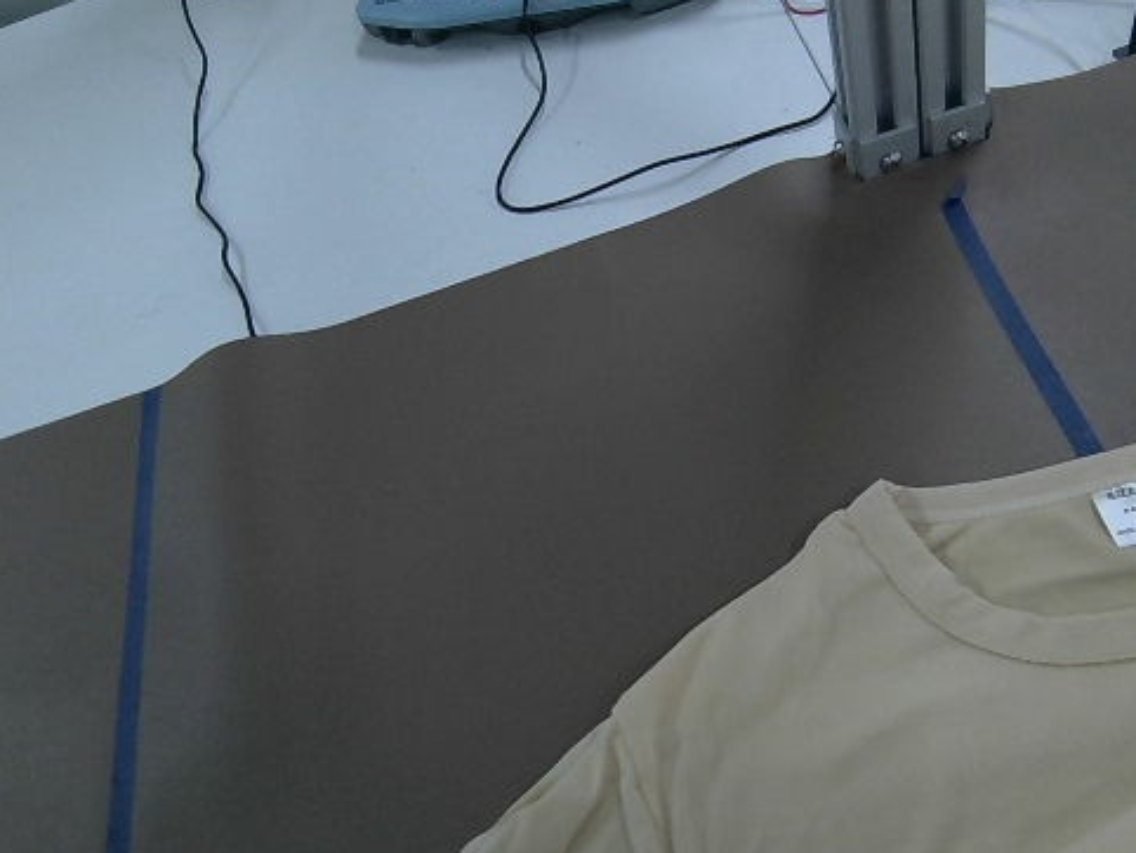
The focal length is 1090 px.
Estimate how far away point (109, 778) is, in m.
0.432
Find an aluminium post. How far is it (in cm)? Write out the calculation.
Position in the image: (910, 53)
Edges: (836, 56), (986, 52)
Apparent size = sqrt((986 - 836)**2 + (56 - 52)**2) = 150 px
True size ~ 6.7 cm
Depth = focal length * true size / apparent size = 1090 * 6.7 / 150 = 48.7 cm
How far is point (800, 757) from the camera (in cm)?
37.1
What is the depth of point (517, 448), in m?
0.477
